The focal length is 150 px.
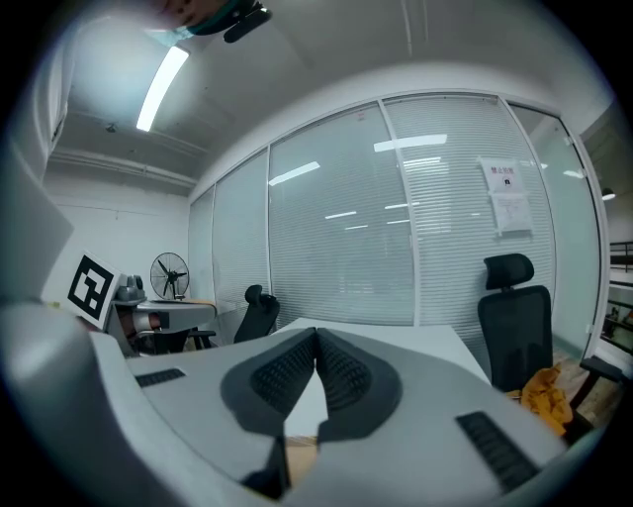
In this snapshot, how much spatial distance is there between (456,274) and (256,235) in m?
1.534

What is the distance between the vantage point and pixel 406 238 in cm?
78.6

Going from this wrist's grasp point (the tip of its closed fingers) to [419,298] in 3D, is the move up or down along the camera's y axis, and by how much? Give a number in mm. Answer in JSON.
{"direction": "down", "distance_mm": 209}

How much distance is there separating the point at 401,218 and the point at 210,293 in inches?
93.77

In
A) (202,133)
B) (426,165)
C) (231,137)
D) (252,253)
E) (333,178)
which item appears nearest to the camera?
(426,165)

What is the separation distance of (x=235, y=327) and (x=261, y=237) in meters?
1.122

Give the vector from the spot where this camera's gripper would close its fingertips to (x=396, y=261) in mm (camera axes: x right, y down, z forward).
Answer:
(461, 1, 705)

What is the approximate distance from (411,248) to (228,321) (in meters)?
2.013

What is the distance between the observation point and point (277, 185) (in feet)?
4.062

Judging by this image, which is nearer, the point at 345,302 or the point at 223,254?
the point at 345,302

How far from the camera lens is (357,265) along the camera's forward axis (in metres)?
0.916

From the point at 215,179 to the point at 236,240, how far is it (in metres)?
1.199

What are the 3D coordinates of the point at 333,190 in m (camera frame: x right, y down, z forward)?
(0.109, -0.436, 0.999)

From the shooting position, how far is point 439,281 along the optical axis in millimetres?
694

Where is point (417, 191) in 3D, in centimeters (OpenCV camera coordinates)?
(59.2, -36.3, 75.5)

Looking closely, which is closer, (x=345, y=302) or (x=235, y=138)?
(x=345, y=302)

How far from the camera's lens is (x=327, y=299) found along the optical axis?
3.284 feet

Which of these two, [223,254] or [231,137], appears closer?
[223,254]

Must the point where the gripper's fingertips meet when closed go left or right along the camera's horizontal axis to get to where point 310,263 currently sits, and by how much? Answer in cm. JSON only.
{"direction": "left", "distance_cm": 5.2}

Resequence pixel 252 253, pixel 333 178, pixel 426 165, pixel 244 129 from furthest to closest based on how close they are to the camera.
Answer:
1. pixel 244 129
2. pixel 252 253
3. pixel 333 178
4. pixel 426 165

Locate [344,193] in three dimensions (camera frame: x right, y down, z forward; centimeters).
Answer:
(17.9, -40.1, 96.3)

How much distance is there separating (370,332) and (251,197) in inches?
60.64

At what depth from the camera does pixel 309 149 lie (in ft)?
3.629

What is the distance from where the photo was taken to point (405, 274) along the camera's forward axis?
0.786m

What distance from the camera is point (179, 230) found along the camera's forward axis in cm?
219.7

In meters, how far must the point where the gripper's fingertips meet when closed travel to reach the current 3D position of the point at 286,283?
1.101

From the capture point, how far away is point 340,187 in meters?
0.976
